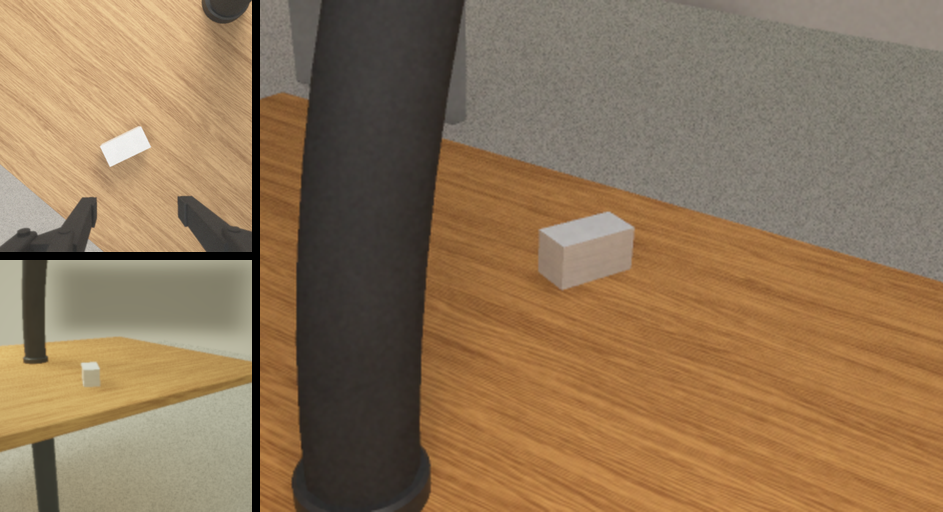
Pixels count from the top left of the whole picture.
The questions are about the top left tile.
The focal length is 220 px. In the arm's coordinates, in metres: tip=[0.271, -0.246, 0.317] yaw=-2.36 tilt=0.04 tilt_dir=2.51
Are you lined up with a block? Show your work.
Block: at (125, 146)
Going straight down, the gripper lands at: (123, 149)
Error right in the picture ≈ 0.003 m
Error up in the picture ≈ 0.006 m
Picture right, in the arm's axes = (cos(yaw), sin(yaw)) = (cos(-2.36), sin(-2.36)) = (-0.710, -0.704)
Picture up, in the arm's axes = (-sin(yaw), cos(yaw)) = (0.704, -0.710)
Move = error right × picture right + error up × picture up = 0.003 × (-0.710, -0.704) + 0.006 × (0.704, -0.710) = (0.002, -0.006) m
Goal = tip + move = (0.271, -0.246) + (0.002, -0.006) = (0.273, -0.252) m
Length of the move = √(0.002² + (-0.006)²) = 0.006 m
Lined up (within 0.02 m)? 0.006 < 0.02, so yes
